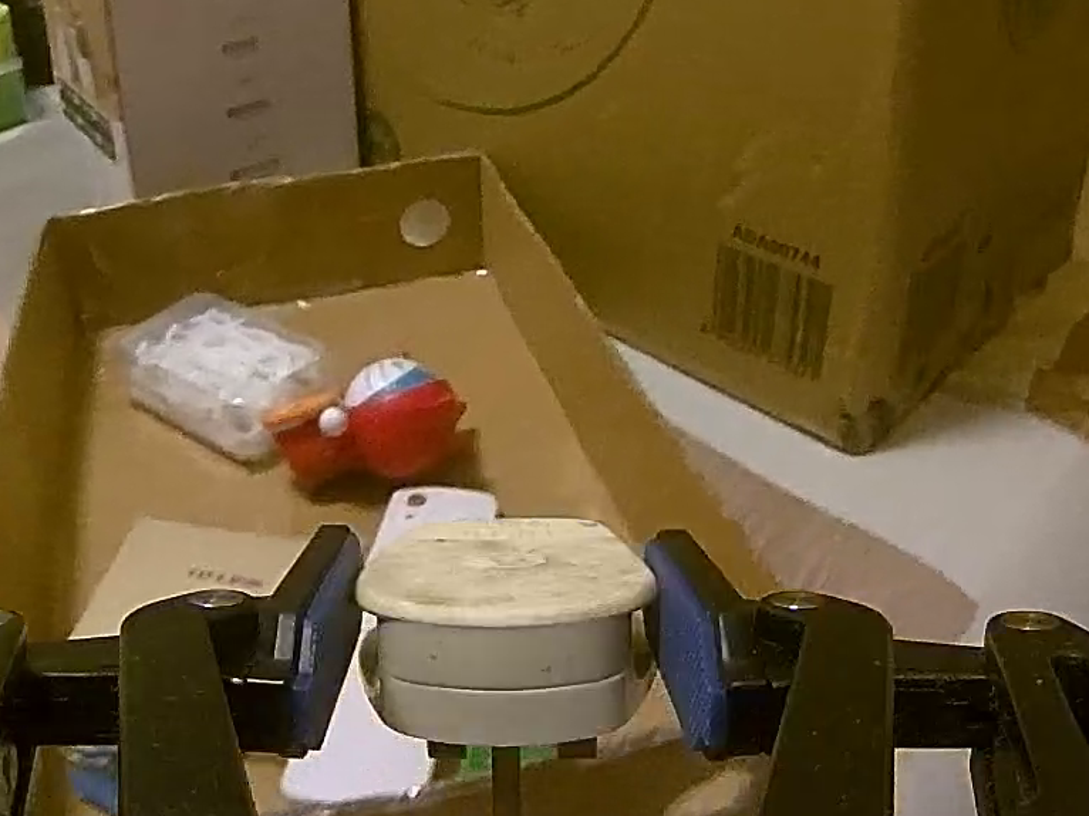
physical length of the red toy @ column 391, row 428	6.6 cm
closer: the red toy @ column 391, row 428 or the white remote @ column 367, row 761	the white remote
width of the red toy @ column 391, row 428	3.9 cm
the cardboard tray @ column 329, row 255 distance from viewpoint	50.5 cm
